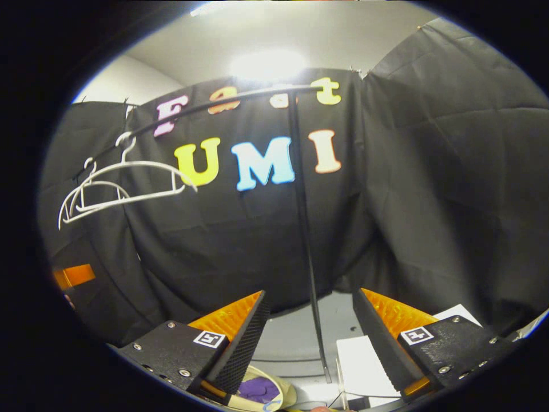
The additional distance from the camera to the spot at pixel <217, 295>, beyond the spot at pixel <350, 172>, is 16.6 cm.
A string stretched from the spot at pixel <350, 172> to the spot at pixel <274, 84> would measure 85.4 cm.
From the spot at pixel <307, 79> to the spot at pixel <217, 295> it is 189.2 cm.
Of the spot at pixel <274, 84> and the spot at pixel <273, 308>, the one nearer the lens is the spot at pixel <274, 84>.
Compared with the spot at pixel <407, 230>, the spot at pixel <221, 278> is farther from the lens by 55.7 cm.
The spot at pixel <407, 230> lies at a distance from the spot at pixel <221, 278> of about 120.7 cm.
